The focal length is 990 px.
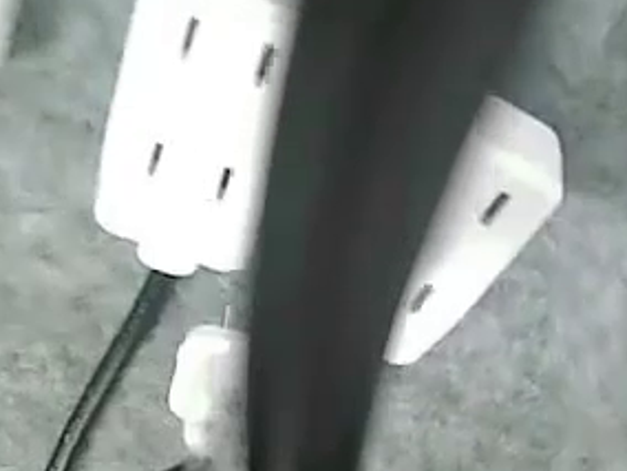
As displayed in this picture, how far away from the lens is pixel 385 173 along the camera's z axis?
0.267 feet

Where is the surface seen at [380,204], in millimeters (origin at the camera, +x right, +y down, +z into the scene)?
(6, -3, 83)

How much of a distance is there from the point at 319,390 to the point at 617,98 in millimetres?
107

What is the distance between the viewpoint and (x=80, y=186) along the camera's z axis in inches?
7.54

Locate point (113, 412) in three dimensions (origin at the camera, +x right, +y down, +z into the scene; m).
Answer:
(-0.043, 0.038, 0.211)

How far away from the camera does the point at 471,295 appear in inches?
6.73

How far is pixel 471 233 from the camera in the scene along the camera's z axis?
0.538 ft

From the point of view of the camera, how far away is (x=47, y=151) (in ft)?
0.621

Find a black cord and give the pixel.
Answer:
(367, 142)

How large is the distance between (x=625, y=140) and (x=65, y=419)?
127mm

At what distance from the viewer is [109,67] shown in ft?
0.598

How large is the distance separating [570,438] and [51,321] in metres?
0.111

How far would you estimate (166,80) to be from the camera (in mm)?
162

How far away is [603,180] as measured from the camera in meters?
0.186
